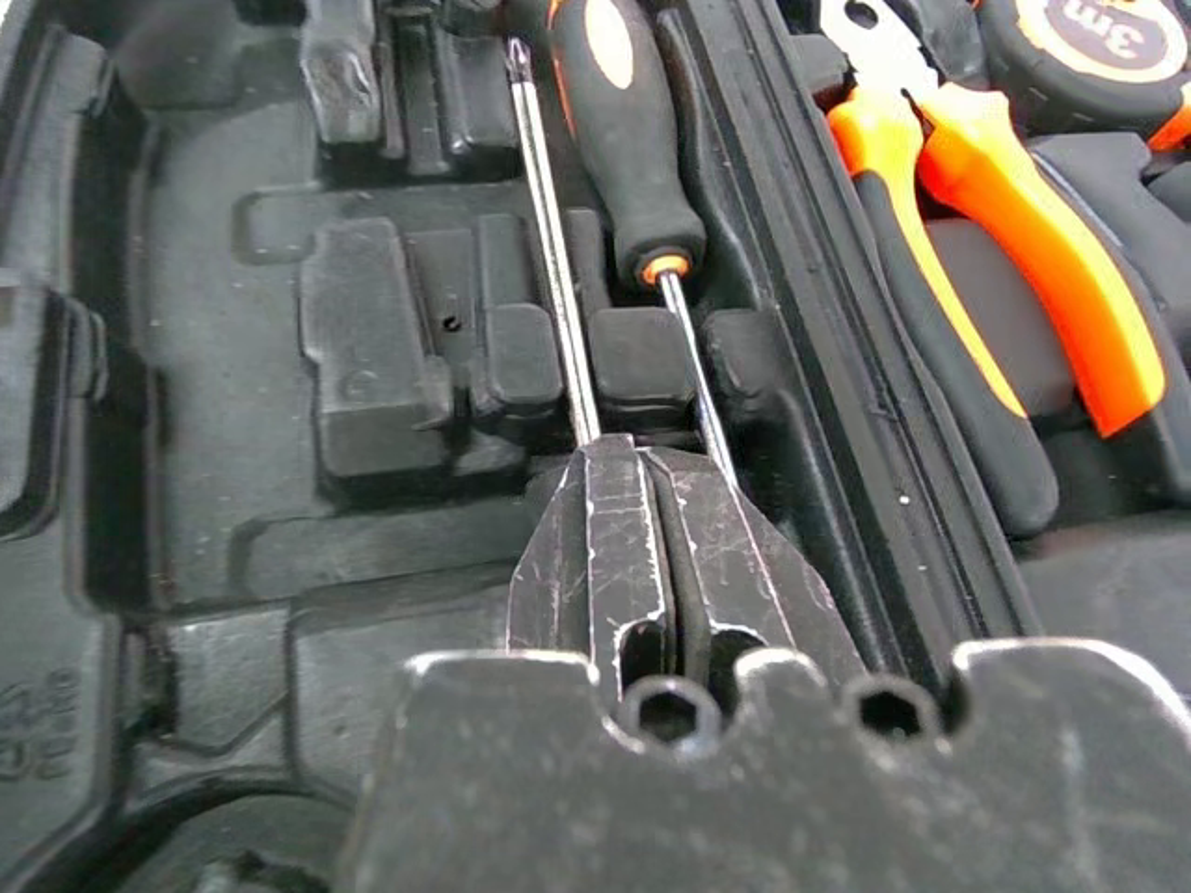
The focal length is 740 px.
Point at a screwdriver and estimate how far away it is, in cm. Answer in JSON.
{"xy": [624, 149], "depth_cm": 15.1}
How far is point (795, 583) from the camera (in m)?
0.07
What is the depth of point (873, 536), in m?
0.12
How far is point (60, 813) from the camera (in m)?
0.09
